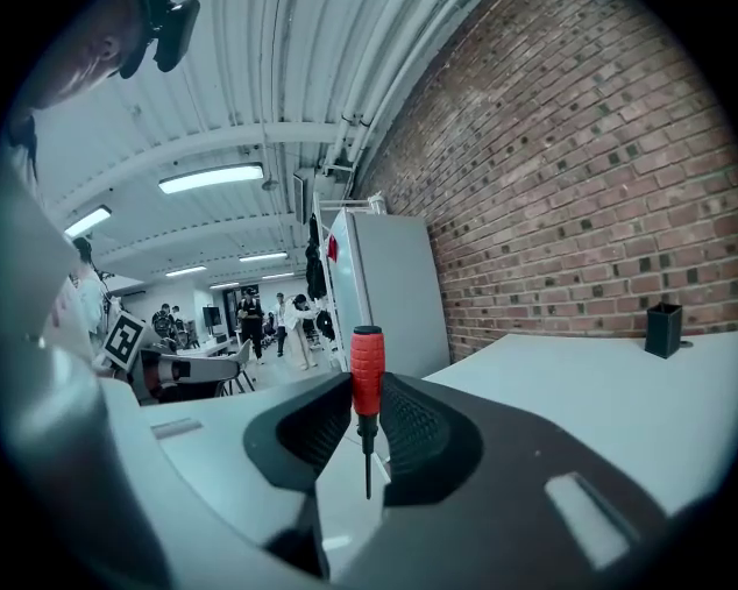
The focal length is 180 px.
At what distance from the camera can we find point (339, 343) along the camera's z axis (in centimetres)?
134.4

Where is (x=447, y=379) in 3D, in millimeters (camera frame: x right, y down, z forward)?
(257, 280, 520)

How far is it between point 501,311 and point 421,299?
42.8 cm

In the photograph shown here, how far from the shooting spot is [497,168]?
0.59m

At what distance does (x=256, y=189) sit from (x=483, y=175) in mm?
2941

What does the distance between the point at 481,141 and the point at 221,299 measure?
6532 mm

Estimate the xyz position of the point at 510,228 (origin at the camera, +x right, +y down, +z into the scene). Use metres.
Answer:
(0.638, -0.293, 0.635)

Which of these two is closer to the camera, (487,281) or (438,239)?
(487,281)

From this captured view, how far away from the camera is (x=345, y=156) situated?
64.19 inches

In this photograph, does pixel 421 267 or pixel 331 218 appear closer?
pixel 421 267

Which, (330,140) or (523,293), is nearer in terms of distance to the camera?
(523,293)

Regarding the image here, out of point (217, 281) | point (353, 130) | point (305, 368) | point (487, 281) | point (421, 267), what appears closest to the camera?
point (487, 281)

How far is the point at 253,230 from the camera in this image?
332.8 centimetres

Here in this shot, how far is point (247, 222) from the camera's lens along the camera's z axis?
2907 mm

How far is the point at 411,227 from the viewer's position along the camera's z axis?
1.02 m

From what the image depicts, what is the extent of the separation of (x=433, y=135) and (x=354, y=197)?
5.547 feet

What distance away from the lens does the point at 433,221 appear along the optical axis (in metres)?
1.08

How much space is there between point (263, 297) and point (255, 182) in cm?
315.8

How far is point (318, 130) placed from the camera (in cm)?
134.1

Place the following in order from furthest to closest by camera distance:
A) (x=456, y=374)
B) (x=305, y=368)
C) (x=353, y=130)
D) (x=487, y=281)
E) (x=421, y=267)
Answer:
(x=305, y=368), (x=353, y=130), (x=421, y=267), (x=487, y=281), (x=456, y=374)

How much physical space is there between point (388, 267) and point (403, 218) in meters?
0.34

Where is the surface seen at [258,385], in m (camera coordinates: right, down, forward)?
(-1.752, 1.467, 2.379)

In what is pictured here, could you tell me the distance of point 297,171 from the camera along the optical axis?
73.64 inches
